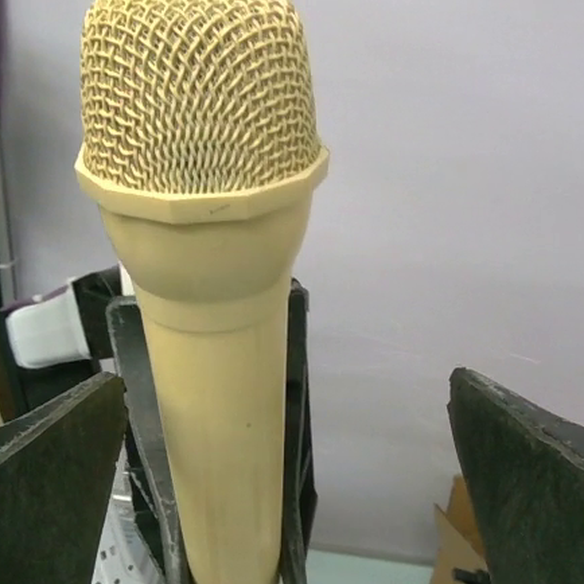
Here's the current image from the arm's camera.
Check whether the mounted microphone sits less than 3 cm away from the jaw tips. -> Nope.
